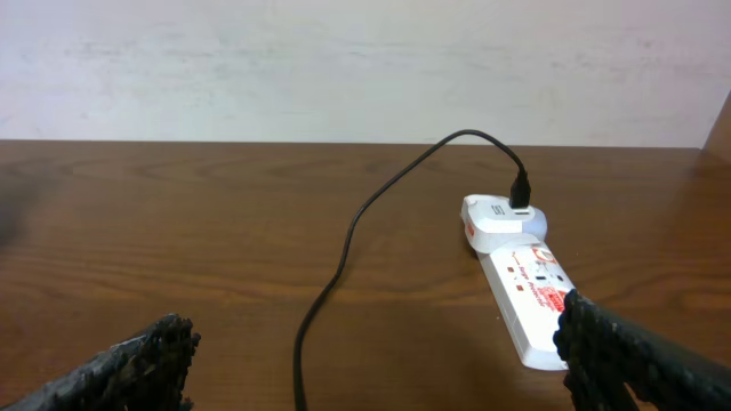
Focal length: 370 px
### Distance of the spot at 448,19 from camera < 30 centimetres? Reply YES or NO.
NO

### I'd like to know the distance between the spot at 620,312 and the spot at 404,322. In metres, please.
approximately 0.188 metres

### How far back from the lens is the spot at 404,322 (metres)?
approximately 0.307 metres

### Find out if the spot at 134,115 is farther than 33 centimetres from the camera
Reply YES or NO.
YES

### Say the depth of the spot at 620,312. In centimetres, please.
approximately 31.6 centimetres

